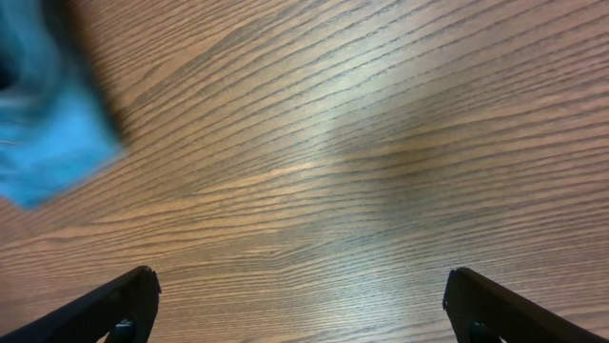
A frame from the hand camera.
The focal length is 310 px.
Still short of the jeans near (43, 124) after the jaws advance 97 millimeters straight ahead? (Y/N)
Y
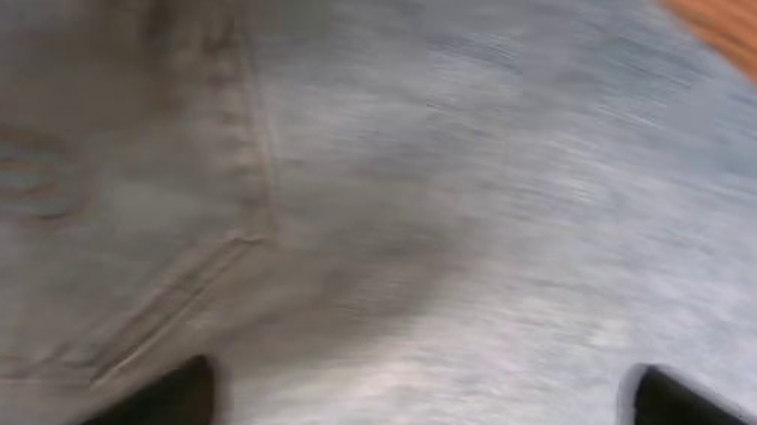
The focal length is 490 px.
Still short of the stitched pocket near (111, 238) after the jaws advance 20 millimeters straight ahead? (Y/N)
Y
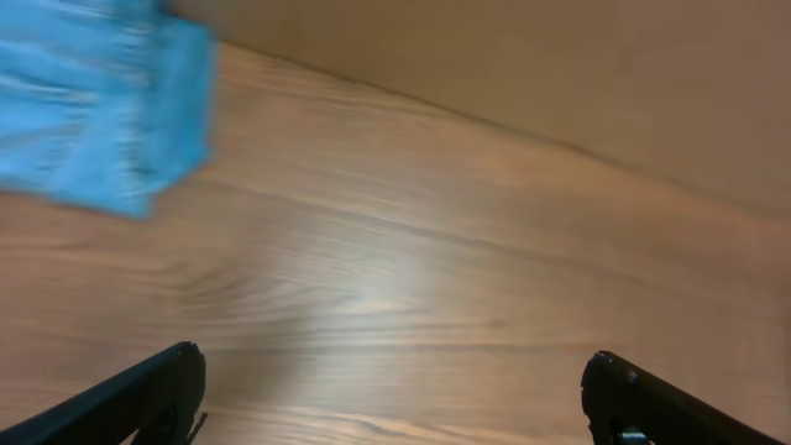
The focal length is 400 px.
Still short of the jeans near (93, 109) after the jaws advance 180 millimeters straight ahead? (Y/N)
Y
